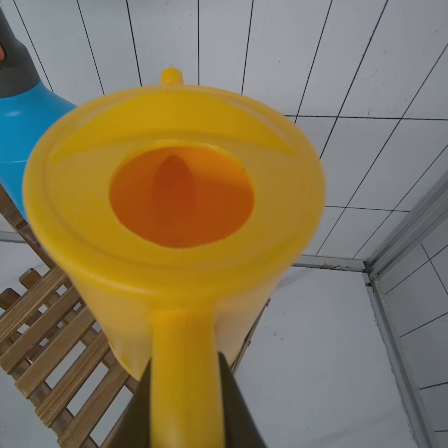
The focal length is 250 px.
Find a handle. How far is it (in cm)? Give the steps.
Pixel: (186, 392)
Endpoints: (151, 379), (220, 379)
Apparent size = 220 - 151 = 69 px
Actual size ≈ 1.6 cm
Distance = focal length × actual size / apparent size = 250 × 1.6 / 69 = 5.8 cm
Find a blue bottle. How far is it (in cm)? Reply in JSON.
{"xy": [26, 108], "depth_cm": 18.3}
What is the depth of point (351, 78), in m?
0.28
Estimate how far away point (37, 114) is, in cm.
18.7
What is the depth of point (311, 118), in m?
0.32
